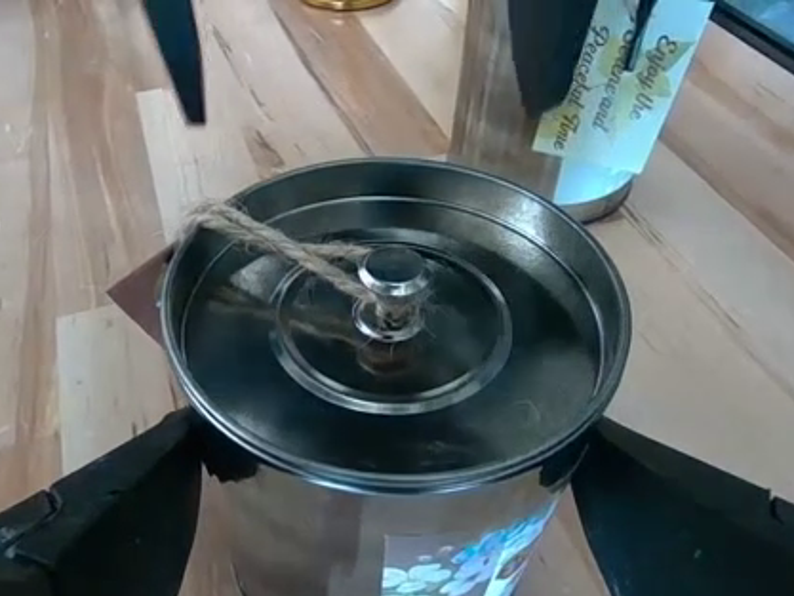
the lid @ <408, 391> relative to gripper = 0.001 m right; 0.017 m up; 0.009 m back
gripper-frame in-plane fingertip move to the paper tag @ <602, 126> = 0.076 m right; 0.055 m up
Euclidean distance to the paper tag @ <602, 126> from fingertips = 0.147 m
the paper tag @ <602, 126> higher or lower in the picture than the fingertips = higher
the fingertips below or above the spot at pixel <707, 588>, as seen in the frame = above
